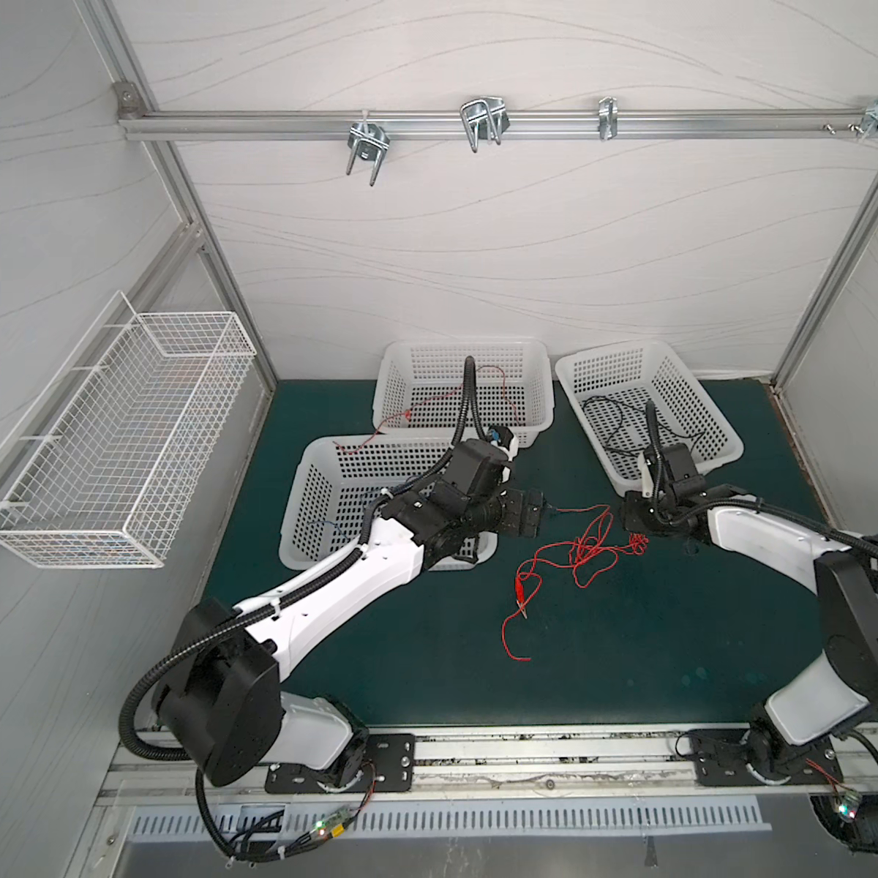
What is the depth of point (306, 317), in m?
1.14
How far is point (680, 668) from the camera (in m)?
0.84
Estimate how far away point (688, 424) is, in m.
1.12
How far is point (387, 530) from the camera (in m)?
0.56
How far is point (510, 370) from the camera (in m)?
1.23
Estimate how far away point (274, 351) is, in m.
1.21
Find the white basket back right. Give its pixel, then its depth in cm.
(608, 389), 121.3 cm
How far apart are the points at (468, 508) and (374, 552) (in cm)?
12.8
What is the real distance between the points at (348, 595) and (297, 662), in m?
0.07
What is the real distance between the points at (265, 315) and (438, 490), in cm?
72.9
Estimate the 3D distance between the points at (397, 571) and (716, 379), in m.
0.94
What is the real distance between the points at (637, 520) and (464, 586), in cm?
31.3
